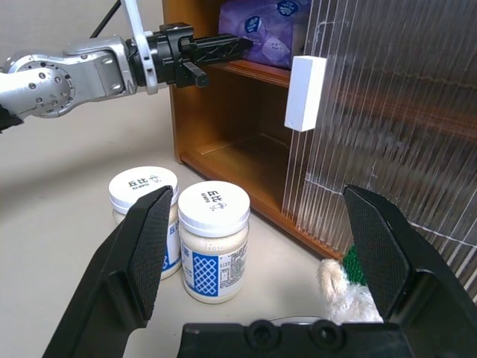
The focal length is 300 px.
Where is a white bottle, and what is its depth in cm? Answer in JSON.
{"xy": [214, 208], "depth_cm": 21.4}
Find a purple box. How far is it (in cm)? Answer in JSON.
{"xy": [276, 24], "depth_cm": 28.9}
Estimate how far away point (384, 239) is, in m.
0.079
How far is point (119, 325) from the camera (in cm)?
7.0
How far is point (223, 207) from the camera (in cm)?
21.5
